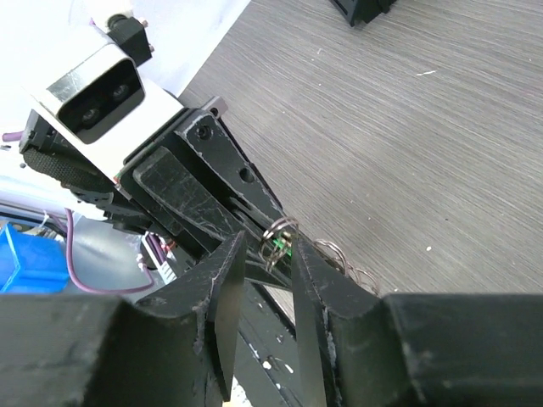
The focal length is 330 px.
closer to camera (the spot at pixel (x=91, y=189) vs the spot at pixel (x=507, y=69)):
spot at pixel (x=91, y=189)
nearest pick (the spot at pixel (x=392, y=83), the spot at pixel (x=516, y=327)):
spot at pixel (x=516, y=327)
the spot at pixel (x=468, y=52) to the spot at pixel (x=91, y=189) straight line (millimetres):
473
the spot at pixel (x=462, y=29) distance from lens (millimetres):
438
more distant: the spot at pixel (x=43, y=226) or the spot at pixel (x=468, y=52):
spot at pixel (x=43, y=226)
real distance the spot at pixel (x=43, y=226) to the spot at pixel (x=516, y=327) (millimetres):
906
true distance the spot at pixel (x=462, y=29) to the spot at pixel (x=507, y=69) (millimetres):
88
